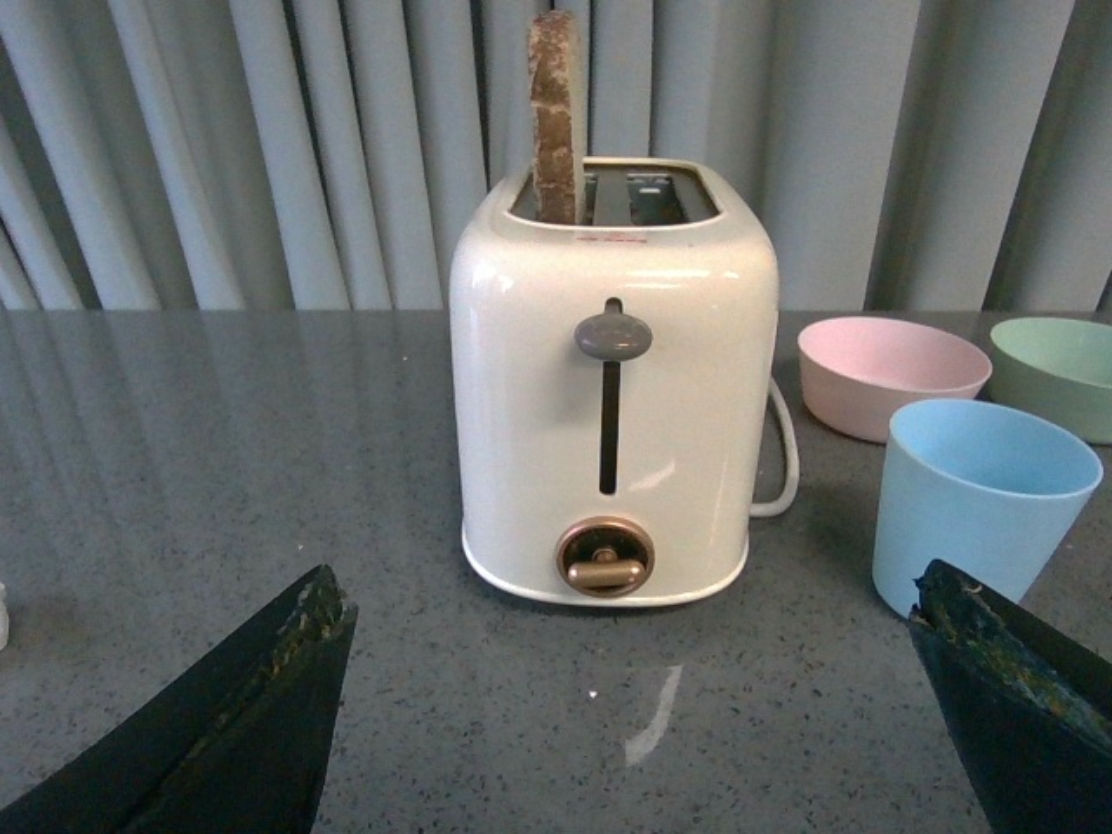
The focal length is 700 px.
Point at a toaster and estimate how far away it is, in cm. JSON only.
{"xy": [612, 337], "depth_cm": 20.5}
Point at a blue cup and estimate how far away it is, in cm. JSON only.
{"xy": [994, 469], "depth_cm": 30.6}
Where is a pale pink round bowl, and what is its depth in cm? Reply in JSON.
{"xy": [859, 383], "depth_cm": 40.4}
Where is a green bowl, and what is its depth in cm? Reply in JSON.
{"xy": [1045, 348], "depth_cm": 49.5}
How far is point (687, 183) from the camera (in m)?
0.36
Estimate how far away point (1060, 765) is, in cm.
7.4
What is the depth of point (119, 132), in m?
0.59
